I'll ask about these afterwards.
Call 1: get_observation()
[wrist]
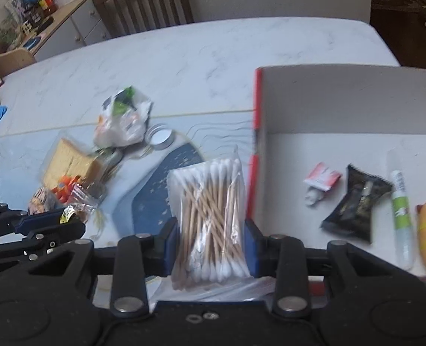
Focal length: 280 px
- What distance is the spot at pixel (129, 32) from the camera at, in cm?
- Approximately 118.9 centimetres.
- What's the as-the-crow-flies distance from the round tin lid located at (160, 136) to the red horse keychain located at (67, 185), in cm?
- Approximately 14.8 centimetres.
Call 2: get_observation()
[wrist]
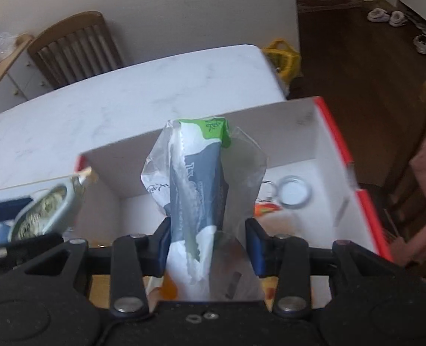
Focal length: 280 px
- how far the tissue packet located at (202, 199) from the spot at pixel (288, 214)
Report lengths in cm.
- roughly 20.5 centimetres
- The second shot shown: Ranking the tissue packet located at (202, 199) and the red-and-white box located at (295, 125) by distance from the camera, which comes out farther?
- The red-and-white box is more distant.
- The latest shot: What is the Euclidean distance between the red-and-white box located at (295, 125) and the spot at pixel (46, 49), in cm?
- Roughly 130.4 centimetres.
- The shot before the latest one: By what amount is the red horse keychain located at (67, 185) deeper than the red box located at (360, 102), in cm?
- 4.8 centimetres.
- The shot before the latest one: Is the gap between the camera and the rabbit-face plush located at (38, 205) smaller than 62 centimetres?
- yep
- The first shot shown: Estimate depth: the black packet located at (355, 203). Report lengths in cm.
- Approximately 24.7 centimetres.
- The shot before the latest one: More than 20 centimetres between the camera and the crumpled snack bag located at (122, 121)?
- yep
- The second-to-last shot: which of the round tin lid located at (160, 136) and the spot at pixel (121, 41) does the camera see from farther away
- My answer is the spot at pixel (121, 41).
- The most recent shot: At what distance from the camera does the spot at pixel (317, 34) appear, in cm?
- I'd say 176.0 centimetres.
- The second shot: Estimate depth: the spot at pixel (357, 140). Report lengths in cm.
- That's 118.7 centimetres.
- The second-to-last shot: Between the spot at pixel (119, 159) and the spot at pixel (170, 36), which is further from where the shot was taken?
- The spot at pixel (170, 36) is deeper.
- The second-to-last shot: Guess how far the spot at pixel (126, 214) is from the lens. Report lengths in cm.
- I'd estimate 33.8 centimetres.
